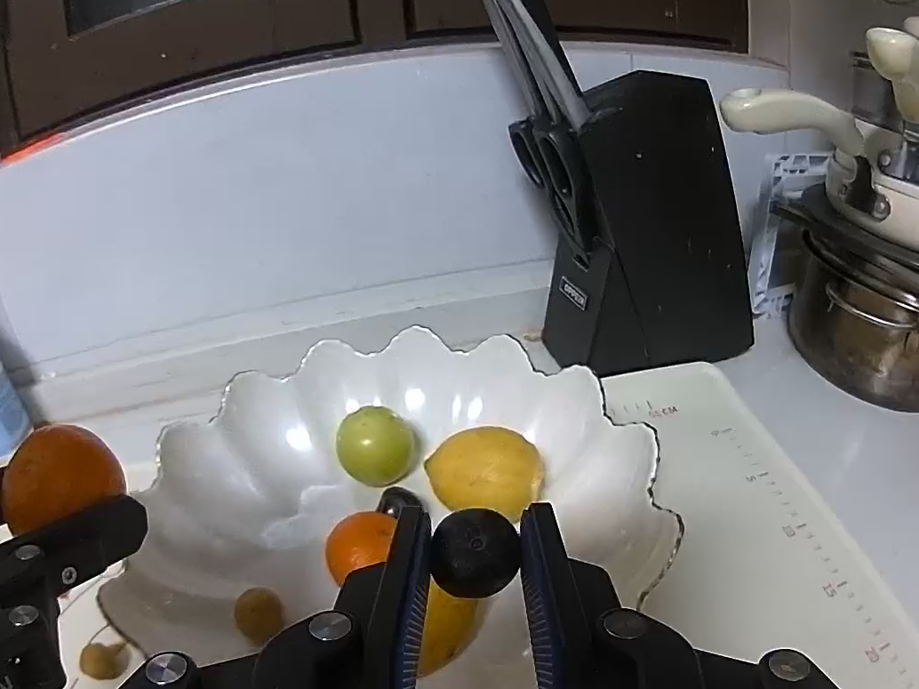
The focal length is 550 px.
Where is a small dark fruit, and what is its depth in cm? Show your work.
Position in the image: (475, 553)
Edges: (476, 508), (476, 598)
Apparent size = 598 − 508 = 90 px
True size ≈ 2.0 cm
Depth = focal length × true size ÷ apparent size = 550 × 2.0 ÷ 90 = 12.2 cm
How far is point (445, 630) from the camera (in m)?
0.223
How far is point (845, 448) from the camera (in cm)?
34.2
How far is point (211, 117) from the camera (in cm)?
34.9
